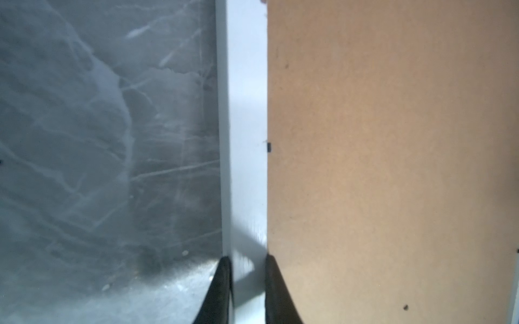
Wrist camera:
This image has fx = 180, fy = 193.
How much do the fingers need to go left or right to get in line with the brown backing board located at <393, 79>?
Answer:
Right: 88 millimetres
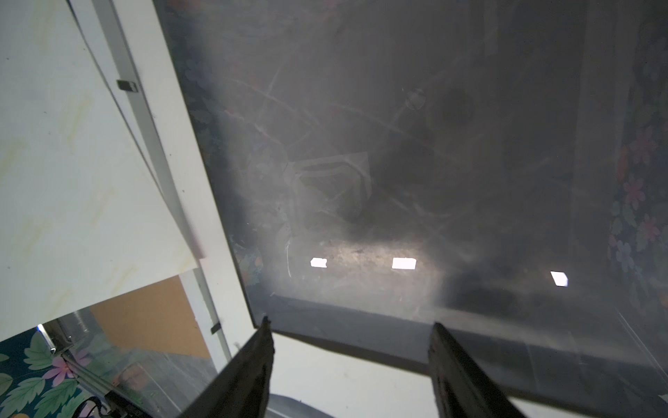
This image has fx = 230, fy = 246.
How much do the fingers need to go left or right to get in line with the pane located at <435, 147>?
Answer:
Right: 34 millimetres
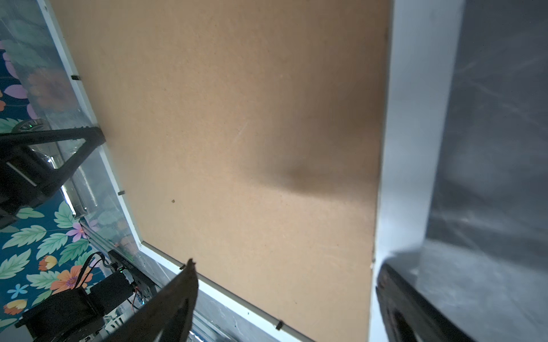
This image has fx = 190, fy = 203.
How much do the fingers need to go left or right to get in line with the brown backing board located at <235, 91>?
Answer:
Left: 27 millimetres
